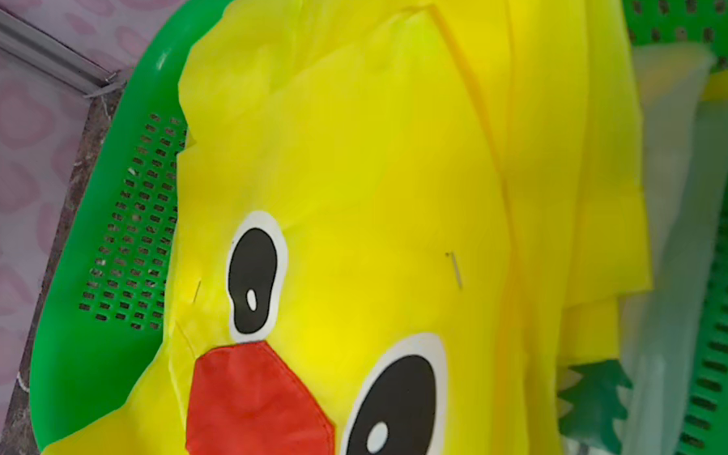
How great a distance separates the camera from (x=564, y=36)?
15.1cm

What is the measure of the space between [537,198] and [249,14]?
0.174 metres

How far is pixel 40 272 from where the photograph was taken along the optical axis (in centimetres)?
59.0

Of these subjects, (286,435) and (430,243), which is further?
(286,435)

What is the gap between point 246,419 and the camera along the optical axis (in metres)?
0.220

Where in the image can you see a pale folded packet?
[663, 278]

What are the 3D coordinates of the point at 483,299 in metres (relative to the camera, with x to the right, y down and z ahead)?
(0.034, 0.020, 0.163)

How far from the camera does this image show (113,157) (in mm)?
331

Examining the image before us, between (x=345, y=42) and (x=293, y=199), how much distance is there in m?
0.063

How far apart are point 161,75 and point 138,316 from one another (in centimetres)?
14.9

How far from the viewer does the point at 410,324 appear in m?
0.184

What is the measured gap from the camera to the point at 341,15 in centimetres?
21.3

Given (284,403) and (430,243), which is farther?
(284,403)

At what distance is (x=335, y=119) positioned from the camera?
21.1cm

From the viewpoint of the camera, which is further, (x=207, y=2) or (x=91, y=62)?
(x=91, y=62)

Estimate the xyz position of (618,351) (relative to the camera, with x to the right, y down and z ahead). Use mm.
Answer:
(64, 30, 149)

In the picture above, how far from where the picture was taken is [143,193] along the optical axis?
0.344 m

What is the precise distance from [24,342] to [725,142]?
650mm
